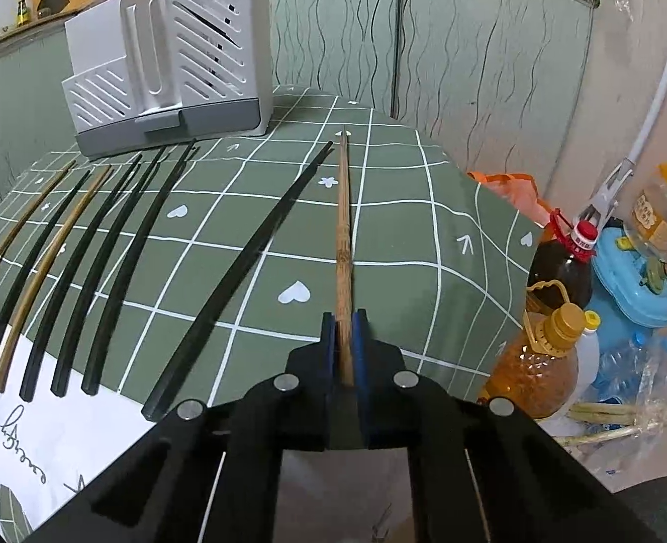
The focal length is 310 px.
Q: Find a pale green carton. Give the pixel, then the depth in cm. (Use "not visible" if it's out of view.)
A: not visible
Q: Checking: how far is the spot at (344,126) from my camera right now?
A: Approximately 29.4 cm
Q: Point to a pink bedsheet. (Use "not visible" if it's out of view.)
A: not visible
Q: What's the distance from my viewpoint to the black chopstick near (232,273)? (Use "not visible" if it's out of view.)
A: Approximately 15.7 cm
